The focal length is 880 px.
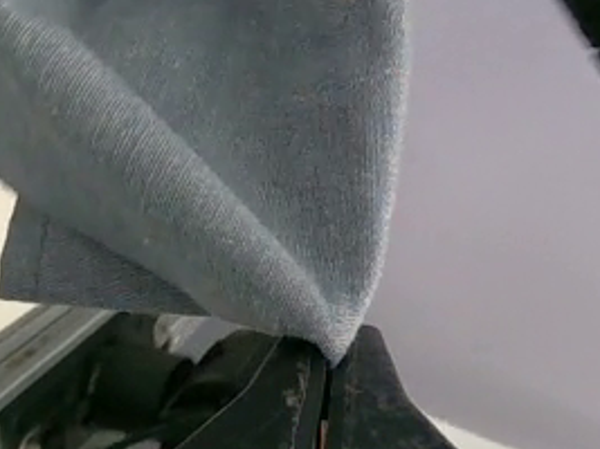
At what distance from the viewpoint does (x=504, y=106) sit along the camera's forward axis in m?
0.759

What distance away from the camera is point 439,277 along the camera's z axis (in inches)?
32.99

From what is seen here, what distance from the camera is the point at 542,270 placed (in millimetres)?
795

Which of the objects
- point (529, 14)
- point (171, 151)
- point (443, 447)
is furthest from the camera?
point (529, 14)

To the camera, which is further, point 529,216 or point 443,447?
point 529,216

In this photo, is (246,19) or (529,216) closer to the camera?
(246,19)

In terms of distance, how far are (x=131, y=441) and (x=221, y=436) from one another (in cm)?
52.9

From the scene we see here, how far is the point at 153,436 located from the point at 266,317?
1.570ft

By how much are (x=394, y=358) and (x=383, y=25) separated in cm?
77.3

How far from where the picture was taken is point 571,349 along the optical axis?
2.653 ft

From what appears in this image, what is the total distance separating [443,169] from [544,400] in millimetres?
249

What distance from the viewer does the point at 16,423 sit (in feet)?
1.774

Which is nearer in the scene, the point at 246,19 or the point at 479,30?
the point at 246,19

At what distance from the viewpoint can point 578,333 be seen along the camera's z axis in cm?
80.1

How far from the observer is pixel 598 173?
74.6cm

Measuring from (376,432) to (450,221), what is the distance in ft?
2.410

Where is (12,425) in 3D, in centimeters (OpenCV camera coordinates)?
(-17.1, 12.0, 53.7)

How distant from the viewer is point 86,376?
604mm

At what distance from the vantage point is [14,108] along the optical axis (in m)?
0.151

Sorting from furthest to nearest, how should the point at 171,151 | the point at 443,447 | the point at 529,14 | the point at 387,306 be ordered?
1. the point at 387,306
2. the point at 529,14
3. the point at 171,151
4. the point at 443,447

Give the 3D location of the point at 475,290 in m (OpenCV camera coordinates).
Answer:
(0.168, 0.063, 0.829)

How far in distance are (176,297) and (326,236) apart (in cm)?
2.8

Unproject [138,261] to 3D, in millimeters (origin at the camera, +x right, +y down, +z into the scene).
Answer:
(-25, 6, 141)
